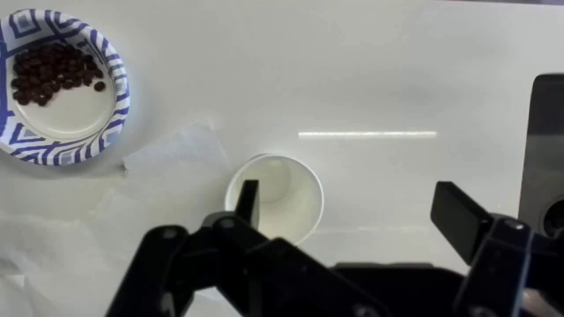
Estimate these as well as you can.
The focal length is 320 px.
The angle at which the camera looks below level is 79 degrees.
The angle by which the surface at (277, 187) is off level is 6 degrees.
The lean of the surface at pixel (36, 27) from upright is 33 degrees.
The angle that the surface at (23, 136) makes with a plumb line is 29 degrees.
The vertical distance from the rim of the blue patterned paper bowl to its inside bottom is 3.4cm.
